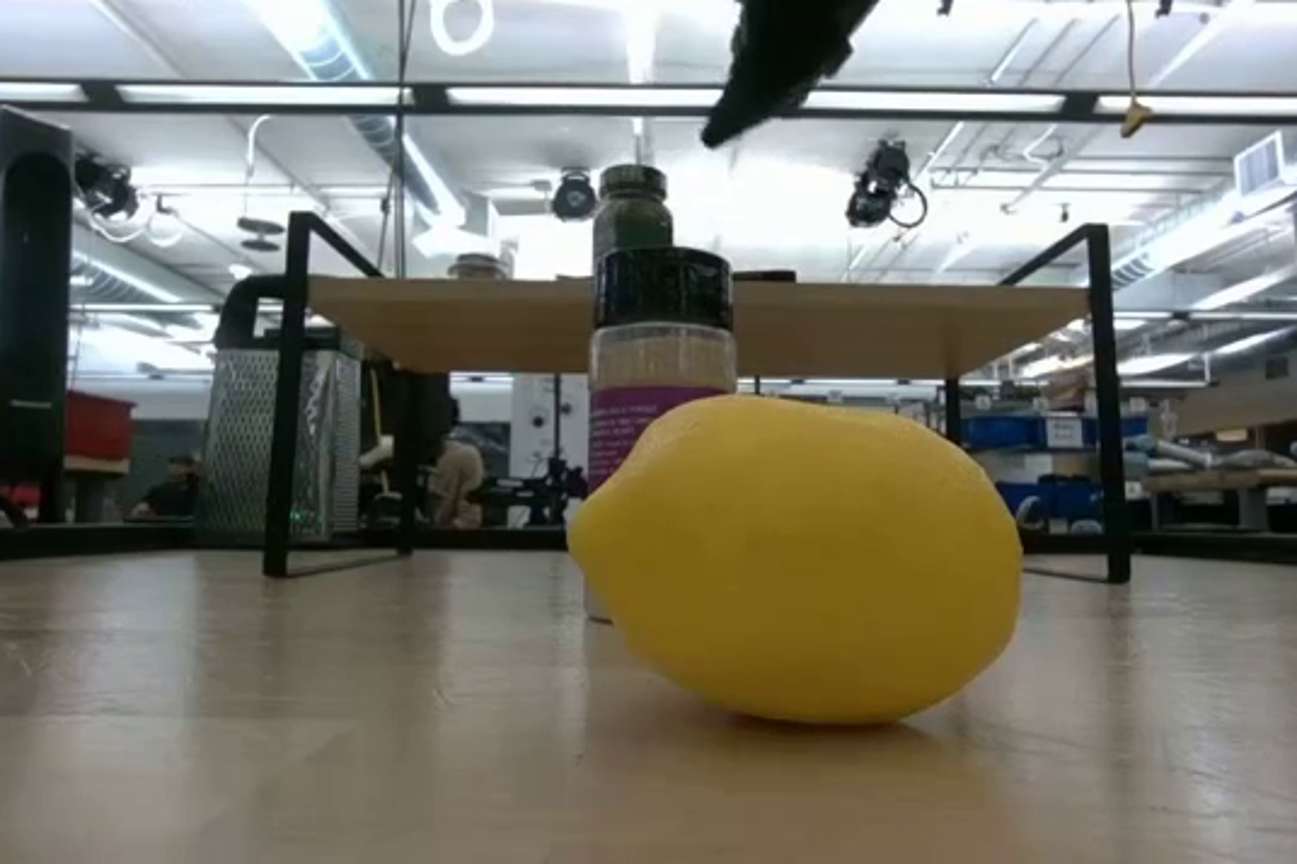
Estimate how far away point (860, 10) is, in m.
0.395
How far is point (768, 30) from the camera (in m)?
0.447
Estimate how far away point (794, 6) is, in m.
0.433
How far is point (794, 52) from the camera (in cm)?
45.1
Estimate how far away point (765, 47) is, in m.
0.454
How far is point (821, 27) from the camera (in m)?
0.435
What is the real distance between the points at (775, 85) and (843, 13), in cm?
5.4
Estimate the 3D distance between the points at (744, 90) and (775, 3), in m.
0.047
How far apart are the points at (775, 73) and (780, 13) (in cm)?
3.2
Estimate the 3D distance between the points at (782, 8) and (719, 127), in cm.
6.9
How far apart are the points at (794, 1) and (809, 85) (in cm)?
5.6
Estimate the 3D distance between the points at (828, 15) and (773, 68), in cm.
4.0
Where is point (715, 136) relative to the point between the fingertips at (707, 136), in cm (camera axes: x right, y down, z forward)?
0.4, 0.1, -0.4
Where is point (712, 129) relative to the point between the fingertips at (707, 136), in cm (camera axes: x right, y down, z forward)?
0.3, -0.2, -0.5
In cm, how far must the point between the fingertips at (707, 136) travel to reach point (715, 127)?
0.8
